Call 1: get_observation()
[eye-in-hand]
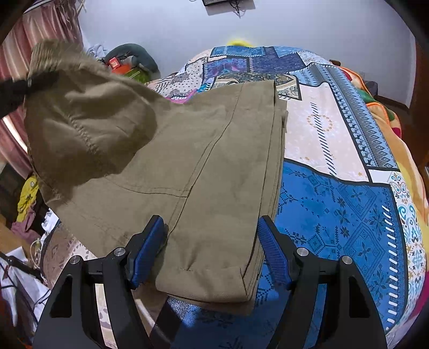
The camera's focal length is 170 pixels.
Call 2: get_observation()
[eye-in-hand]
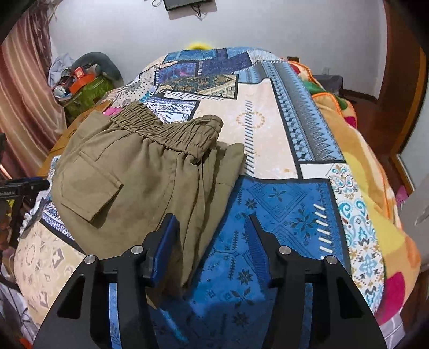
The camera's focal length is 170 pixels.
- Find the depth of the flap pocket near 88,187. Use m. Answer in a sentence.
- The depth is 0.130 metres.
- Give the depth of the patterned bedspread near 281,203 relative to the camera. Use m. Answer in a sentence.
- It's roughly 0.168 metres from the lens.
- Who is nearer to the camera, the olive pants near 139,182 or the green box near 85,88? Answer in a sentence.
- That would be the olive pants.
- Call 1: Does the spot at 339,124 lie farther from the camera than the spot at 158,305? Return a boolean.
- true
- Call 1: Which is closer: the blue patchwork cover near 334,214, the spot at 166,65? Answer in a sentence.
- That's the blue patchwork cover near 334,214.
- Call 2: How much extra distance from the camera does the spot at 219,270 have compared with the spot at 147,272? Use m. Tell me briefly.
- By about 0.056 metres.
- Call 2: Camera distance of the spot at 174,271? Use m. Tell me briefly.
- Close to 0.103 metres.
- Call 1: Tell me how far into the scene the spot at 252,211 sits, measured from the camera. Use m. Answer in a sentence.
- It's about 0.125 metres away.
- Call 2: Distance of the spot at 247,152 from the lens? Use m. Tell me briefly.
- Maybe 0.233 metres.
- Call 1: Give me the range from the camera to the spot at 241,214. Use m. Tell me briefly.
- Estimated at 0.125 metres.
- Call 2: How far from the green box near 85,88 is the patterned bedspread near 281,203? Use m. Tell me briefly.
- Straight line: 1.738 metres.
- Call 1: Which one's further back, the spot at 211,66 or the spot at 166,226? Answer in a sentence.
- The spot at 211,66 is further away.
